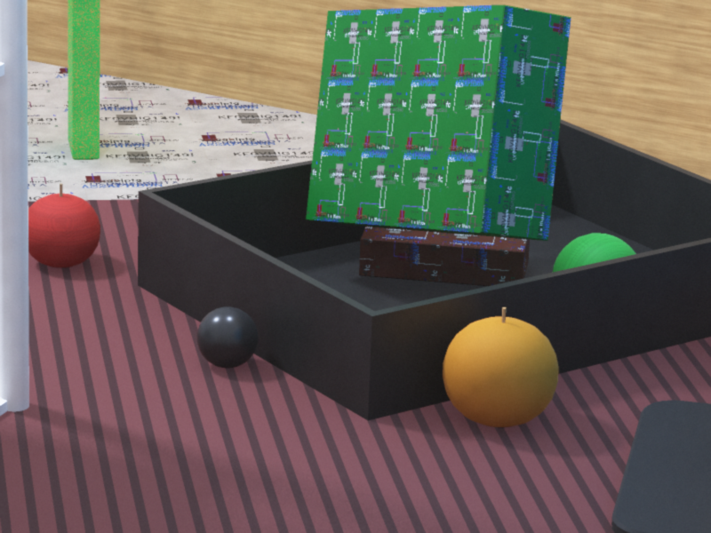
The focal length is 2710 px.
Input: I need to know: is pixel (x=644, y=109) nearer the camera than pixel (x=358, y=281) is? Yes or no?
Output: no
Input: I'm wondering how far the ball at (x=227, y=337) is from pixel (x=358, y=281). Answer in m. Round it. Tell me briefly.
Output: Roughly 0.2 metres.
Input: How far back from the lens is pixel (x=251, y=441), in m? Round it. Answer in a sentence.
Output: I'd say 1.8 metres.
